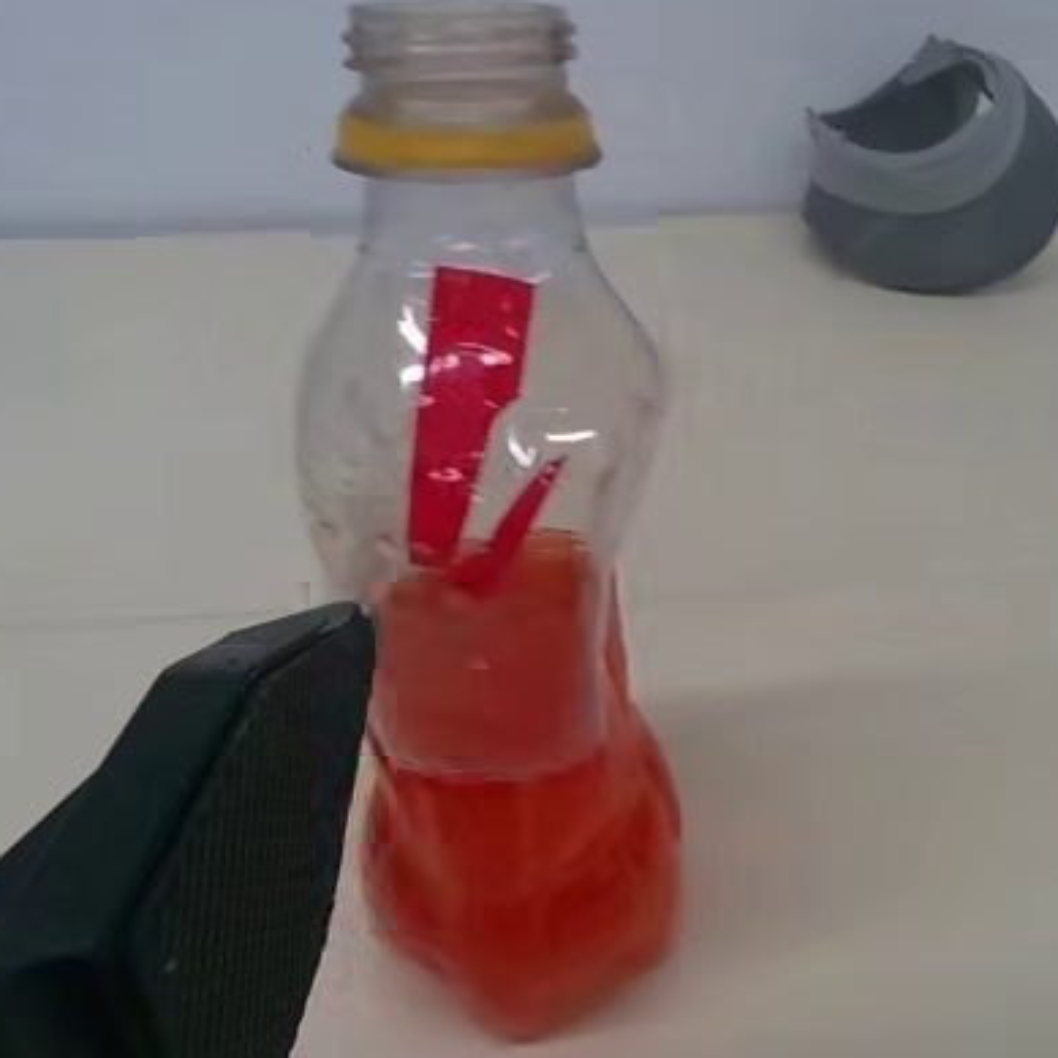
### If you swept your eyes down from the top edge of the picture, which of the red-orange drink or the bottle at (480, 414) would you come to first?
the bottle

### A caption banner slides in from one edge of the photo. From which edge, top or bottom, must it come to cover the red-orange drink before the bottle at (480, 414)?
bottom

